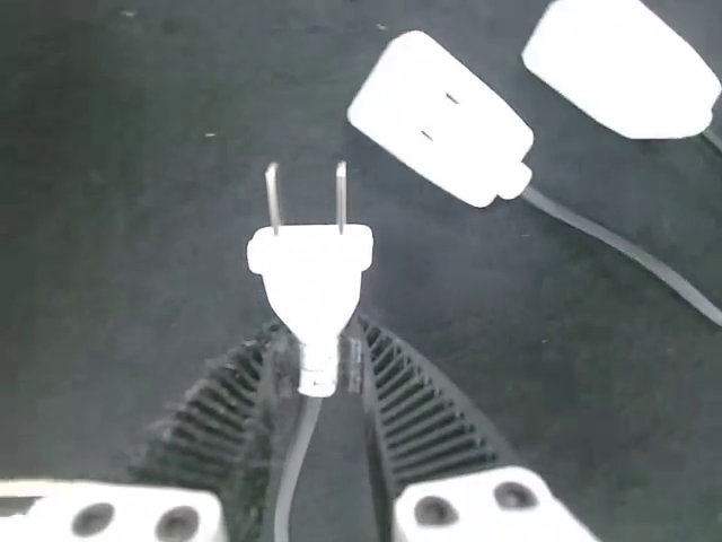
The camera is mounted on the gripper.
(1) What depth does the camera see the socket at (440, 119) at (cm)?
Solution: roughly 14.6 centimetres
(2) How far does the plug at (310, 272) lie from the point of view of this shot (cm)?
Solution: roughly 10.7 centimetres
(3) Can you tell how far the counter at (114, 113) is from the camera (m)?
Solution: roughly 0.153 metres
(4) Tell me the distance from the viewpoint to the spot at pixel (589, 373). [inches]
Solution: roughly 7.9 inches
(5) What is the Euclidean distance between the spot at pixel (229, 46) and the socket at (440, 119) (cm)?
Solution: roughly 6.6 centimetres
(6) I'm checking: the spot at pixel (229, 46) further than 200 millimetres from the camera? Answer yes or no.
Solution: no
